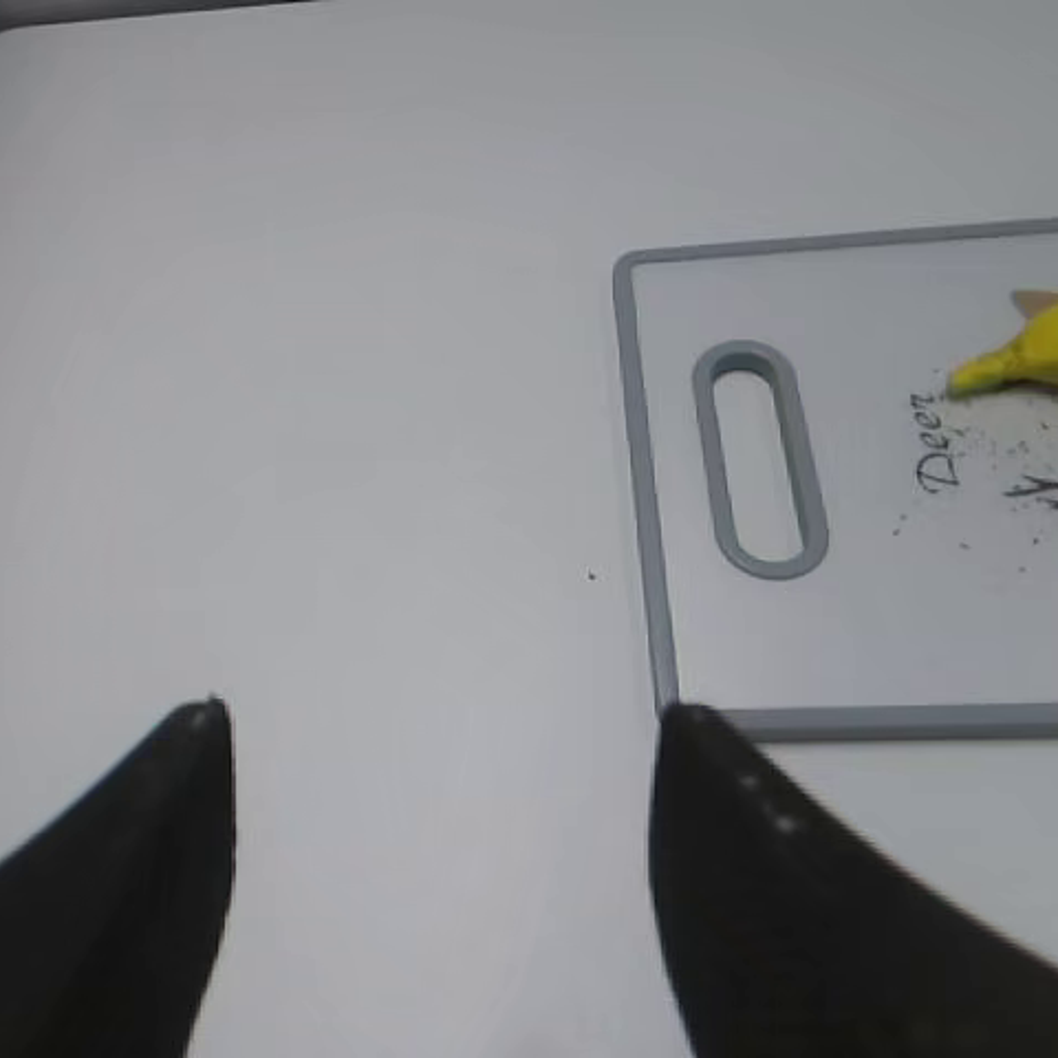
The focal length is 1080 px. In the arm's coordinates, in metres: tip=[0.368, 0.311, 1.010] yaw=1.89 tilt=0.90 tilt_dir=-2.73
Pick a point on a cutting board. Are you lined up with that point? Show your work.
Cutting board: pixel (873, 567)
Where the gripper would land if it went straight down: (524, 1023)
Gap right in the picture ≈ 0.131 m
Gap up in the picture ≈ 0.146 m
Picture right, in the arm's axes = (cos(yaw), sin(yaw)) = (cos(1.89), sin(1.89)) = (-0.314, 0.949)
Picture up, in the arm's axes = (-sin(yaw), cos(yaw)) = (-0.949, -0.314)
Move = gap right · picture right + gap up · picture up = 0.131 · (-0.314, 0.949) + 0.146 · (-0.949, -0.314) = (-0.180, 0.078) m
Target = tip + move = (0.368, 0.311) + (-0.180, 0.078) = (0.188, 0.389) m
Length of the move = √((-0.180)² + 0.078²) = 0.196 m
Lined up (within 0.02 m)? 0.196 ≥ 0.02, so no
